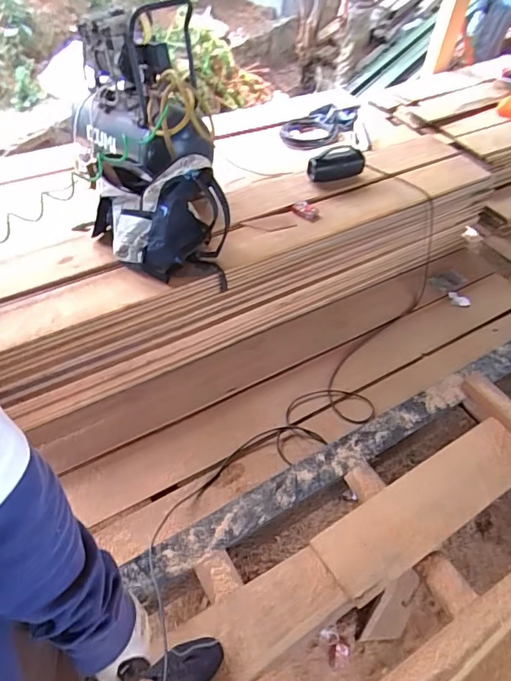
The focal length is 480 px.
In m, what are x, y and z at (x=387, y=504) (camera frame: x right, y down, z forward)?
(0.373, 0.466, 1.355)

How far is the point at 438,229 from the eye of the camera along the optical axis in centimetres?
210.8

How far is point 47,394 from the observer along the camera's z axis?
59.73 inches

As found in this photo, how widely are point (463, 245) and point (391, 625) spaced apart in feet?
5.540

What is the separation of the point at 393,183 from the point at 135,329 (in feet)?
4.015

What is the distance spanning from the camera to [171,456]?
1.558 meters

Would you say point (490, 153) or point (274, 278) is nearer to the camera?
point (274, 278)

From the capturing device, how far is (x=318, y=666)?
178.1 centimetres

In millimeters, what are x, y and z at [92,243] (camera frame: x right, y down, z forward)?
(-576, -342, 1692)

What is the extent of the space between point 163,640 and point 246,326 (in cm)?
105.4

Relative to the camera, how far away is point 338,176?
1975mm

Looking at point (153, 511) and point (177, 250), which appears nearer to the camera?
point (153, 511)

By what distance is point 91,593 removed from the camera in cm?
46.6

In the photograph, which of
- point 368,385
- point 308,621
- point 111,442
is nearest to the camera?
point 308,621

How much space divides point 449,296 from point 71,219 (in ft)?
5.160

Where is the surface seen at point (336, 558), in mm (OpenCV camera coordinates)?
(210, 563, 1234)

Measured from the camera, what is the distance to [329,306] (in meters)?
1.954

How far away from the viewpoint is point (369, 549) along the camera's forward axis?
126.6cm

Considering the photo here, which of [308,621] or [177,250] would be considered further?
[177,250]

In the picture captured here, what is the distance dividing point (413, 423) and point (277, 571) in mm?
640

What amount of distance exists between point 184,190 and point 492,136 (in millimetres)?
1796

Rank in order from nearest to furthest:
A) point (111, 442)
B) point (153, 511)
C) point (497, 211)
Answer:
point (153, 511) → point (111, 442) → point (497, 211)

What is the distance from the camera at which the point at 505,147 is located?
7.882 feet
